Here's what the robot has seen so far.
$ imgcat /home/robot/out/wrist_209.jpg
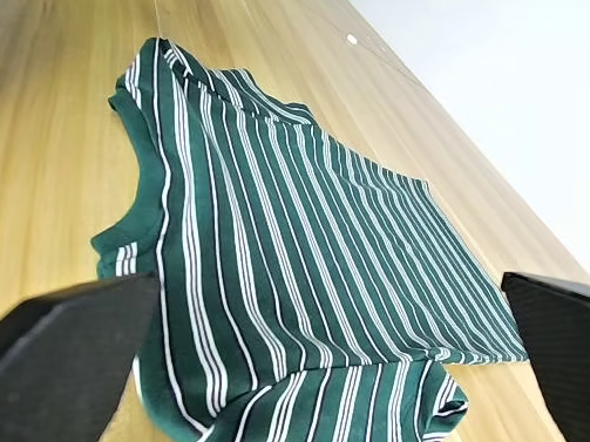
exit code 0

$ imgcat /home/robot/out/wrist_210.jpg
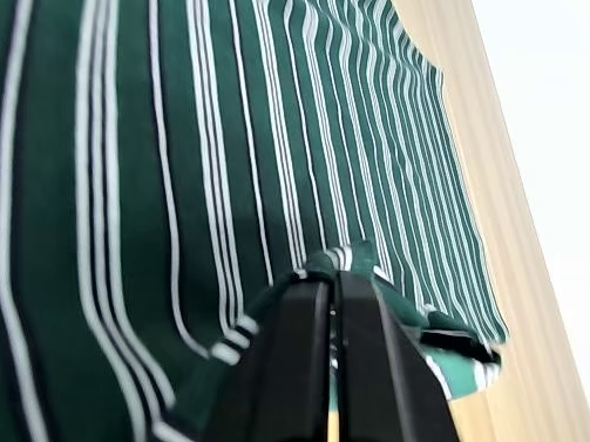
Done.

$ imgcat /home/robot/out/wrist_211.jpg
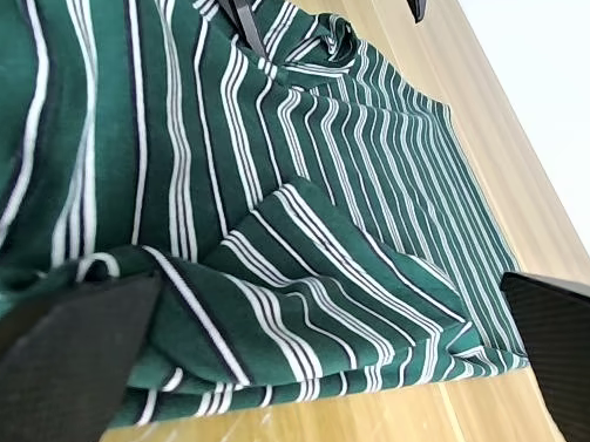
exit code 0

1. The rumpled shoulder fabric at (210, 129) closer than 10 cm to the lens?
No
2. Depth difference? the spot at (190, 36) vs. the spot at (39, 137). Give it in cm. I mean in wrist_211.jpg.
7.3 cm behind.
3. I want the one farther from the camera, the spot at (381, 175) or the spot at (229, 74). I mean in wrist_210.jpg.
My answer is the spot at (381, 175).
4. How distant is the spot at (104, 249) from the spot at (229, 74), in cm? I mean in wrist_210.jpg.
About 10.8 cm apart.
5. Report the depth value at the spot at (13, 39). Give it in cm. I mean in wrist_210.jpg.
I'd say 11.0 cm.
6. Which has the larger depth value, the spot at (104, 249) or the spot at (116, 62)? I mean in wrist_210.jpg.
That would be the spot at (116, 62).
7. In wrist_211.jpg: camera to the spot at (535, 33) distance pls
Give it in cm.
Approximately 67.7 cm.
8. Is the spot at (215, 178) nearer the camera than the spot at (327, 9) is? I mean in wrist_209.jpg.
Yes
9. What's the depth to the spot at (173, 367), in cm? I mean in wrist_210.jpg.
I'd estimate 11.5 cm.
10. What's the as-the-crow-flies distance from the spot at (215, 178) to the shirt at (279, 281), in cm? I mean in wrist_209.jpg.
It comes to 9.1 cm.
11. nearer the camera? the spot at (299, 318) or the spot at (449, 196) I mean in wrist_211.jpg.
Going with the spot at (299, 318).
